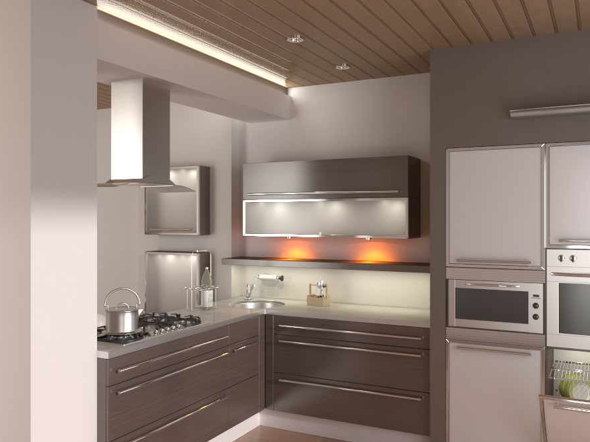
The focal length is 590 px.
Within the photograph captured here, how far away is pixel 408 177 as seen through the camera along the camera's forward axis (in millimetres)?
4212

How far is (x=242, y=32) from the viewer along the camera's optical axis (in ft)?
11.5

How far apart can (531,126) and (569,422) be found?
1710 mm

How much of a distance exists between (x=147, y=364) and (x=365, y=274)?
1979 mm

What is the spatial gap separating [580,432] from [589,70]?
2.05 metres

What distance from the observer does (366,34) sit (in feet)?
11.6

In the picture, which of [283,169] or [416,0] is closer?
[416,0]

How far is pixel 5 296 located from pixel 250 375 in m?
1.96

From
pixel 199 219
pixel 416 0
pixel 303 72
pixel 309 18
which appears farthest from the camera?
pixel 199 219

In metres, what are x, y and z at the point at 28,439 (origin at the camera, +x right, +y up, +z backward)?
(-1.23, -1.01, -2.75)

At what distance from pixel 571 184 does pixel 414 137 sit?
4.38 ft

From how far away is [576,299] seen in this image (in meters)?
3.44

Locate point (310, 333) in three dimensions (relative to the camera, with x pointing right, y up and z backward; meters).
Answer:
(0.11, -0.82, -4.30)

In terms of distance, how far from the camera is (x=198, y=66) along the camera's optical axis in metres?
3.86

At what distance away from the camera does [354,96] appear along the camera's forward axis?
4724mm

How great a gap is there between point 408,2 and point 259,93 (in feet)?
5.79

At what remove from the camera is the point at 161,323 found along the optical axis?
3.81 metres

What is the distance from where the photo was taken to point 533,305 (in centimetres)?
354

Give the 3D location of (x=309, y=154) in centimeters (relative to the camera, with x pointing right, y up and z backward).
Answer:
(12, 55, -491)

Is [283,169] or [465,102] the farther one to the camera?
[283,169]

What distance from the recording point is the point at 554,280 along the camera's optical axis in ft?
11.5

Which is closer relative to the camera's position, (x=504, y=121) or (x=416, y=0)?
(x=416, y=0)

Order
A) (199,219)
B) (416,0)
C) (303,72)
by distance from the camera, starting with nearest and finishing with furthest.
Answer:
(416,0), (303,72), (199,219)
